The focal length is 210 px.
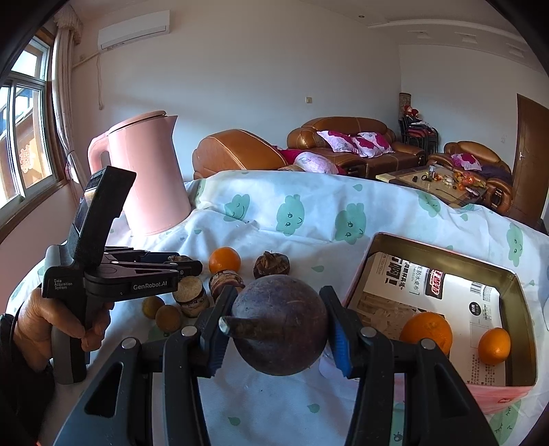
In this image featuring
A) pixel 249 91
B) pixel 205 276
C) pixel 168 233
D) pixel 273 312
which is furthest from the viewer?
pixel 249 91

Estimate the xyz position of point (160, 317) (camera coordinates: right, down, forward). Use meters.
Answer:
(-0.109, 0.076, 0.165)

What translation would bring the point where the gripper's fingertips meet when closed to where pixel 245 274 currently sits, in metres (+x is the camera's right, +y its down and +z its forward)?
(-0.037, 0.008, 0.110)

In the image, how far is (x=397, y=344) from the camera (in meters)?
0.068

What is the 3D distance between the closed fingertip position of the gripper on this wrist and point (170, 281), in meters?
0.095

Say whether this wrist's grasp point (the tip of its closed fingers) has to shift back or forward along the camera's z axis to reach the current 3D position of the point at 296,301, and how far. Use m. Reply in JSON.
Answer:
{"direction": "back", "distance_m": 0.043}

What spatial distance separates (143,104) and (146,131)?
2.046m

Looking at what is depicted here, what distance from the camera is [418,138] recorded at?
2.850 m

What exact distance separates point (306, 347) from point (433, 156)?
3.691m

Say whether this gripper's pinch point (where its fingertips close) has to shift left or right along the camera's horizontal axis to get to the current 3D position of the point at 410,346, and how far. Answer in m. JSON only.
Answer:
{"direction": "right", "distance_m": 0.053}

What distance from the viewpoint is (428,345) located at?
0.190 feet

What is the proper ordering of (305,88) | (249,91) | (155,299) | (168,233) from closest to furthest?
(155,299) → (168,233) → (249,91) → (305,88)

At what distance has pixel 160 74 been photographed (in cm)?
142.4

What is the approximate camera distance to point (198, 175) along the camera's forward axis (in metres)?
1.874

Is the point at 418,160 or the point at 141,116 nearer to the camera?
the point at 141,116

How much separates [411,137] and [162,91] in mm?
3933

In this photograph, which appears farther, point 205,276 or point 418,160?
point 418,160

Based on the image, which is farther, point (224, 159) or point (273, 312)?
point (224, 159)

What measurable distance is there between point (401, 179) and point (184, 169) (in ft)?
7.030

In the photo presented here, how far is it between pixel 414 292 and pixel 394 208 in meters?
0.121

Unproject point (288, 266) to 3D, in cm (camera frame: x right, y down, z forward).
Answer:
(1.3, 3.2, 22.8)

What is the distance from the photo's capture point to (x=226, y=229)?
31.4 centimetres

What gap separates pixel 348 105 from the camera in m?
2.695

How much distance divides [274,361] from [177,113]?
238.0cm

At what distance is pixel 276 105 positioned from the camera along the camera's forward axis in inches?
88.01

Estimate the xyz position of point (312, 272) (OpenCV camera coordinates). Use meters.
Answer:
(0.039, 0.039, 0.227)

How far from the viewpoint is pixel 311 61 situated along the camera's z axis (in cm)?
210.3
